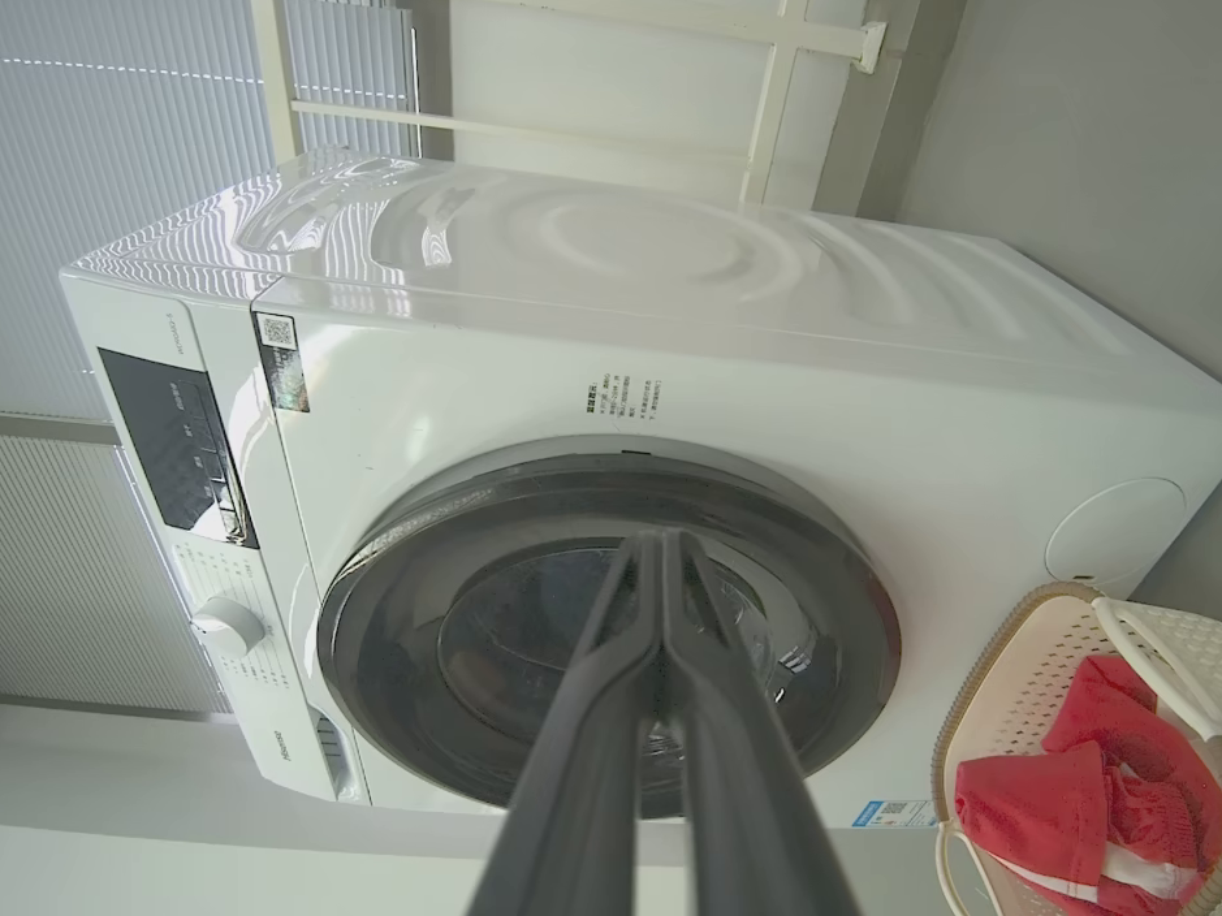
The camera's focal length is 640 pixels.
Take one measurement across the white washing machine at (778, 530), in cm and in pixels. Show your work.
Physical size ≈ 74.5 cm
Opposite edges: (127, 448), (1140, 576)
Size in pixels = √((1140 − 127)² + (576 − 448)²) = 1021 px
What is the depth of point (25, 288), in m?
1.207
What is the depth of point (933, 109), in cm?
110.3
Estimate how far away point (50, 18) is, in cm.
98.5
